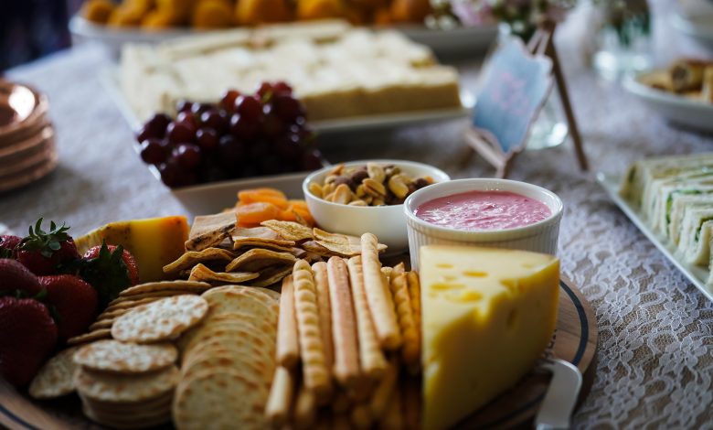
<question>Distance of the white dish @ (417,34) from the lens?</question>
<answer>Estimated at 1.224 metres.</answer>
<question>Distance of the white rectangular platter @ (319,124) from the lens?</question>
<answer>Estimated at 0.936 metres.</answer>
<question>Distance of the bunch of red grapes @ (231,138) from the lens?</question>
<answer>Estimated at 0.809 metres.</answer>
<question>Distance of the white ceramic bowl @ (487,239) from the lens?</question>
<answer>Estimated at 0.624 metres.</answer>
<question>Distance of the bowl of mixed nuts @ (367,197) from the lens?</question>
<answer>Estimated at 0.727 metres.</answer>
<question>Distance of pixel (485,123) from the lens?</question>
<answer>Estimated at 0.912 metres.</answer>
